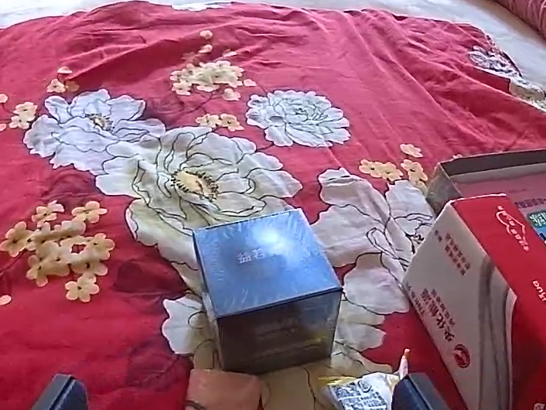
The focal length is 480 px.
Horizontal direction for moving the dark blue box seen at (268, 301) to the red tissue pack? (left/right)
Answer:
Right
Please say whether the dark blue box seen at (268, 301) appears left or right of the open grey tray seen at (504, 169) in the photo.
Answer:
Left
Is the dark blue box seen at (268, 301) more than 5.7 centimeters in width?
Answer:
Yes
If the robot picked up the dark blue box seen at (268, 301) and set it down at the open grey tray seen at (504, 169), would the object move farther from the camera or closer to the camera?
Answer:
Farther
